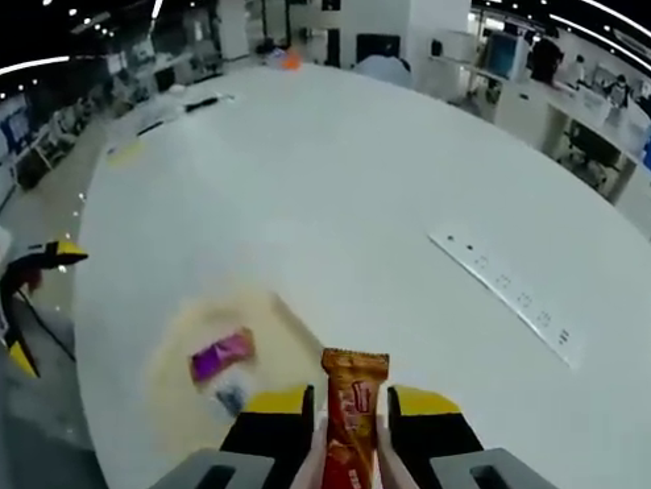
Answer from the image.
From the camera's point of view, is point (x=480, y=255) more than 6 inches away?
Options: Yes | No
Yes
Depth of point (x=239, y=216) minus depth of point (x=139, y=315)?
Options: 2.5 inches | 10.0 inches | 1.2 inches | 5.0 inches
5.0 inches
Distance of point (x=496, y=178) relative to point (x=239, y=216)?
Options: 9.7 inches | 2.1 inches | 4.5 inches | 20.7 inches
20.7 inches
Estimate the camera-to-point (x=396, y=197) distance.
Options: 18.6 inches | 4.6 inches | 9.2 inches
18.6 inches
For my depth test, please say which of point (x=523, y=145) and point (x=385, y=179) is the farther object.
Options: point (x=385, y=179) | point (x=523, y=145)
point (x=523, y=145)
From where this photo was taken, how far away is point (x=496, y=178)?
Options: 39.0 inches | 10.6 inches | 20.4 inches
20.4 inches
